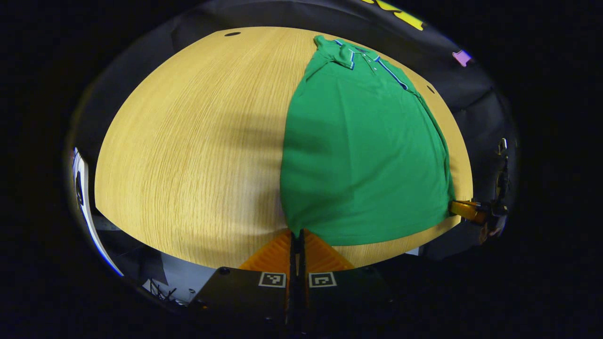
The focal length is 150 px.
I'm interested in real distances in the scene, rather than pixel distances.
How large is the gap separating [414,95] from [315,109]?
0.343m

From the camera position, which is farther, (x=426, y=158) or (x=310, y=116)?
(x=426, y=158)

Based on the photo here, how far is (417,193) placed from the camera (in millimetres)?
187

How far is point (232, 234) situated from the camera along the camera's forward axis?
0.410ft

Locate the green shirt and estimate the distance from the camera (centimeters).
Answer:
[363, 156], 17.6 centimeters

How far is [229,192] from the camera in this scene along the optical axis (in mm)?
134

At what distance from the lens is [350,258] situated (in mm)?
148

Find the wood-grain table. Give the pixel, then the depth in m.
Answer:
(188, 141), 0.132 m

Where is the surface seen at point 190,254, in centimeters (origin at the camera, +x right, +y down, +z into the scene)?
(-12.1, 10.3, 10.6)

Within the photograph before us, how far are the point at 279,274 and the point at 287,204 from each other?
85 mm

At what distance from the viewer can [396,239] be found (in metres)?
0.167

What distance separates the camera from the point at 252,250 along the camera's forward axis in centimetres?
12.6

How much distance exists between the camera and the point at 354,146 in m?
0.176

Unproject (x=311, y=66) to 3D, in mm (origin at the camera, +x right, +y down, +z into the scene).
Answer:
(19, -208, 200)

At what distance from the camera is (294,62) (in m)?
0.200

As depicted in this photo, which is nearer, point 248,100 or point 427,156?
point 248,100

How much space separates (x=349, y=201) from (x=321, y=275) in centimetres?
10.7

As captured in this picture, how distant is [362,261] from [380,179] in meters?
0.125

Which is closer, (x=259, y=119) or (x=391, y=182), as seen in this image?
(x=259, y=119)
